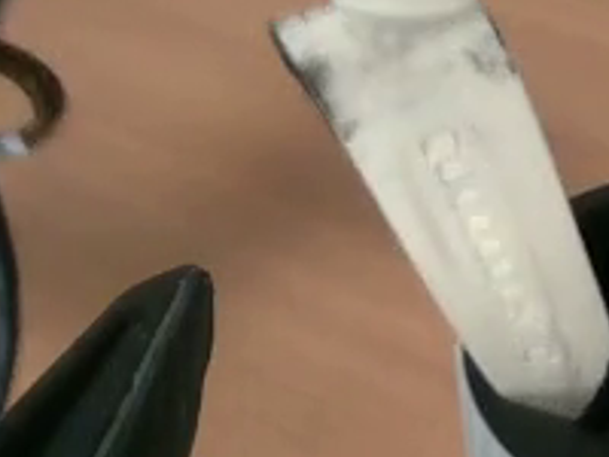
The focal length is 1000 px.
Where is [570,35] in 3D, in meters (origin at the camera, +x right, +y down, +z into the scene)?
(0.212, -0.154, 0.785)

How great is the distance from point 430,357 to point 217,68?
38.4cm

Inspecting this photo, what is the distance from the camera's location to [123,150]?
795mm

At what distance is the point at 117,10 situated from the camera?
972 mm

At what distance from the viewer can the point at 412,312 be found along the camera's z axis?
0.605 meters

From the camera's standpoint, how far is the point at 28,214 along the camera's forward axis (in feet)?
2.458

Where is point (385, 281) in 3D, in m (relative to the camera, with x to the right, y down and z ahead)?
(0.052, 0.035, 0.631)

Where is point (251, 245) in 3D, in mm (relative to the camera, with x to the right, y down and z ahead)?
(-32, 13, 683)

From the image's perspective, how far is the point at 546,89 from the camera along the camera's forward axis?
2.452 ft

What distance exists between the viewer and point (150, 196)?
745 millimetres

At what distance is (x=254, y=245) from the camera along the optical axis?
0.682 metres

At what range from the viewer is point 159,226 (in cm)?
71.5

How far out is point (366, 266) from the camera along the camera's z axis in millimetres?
645
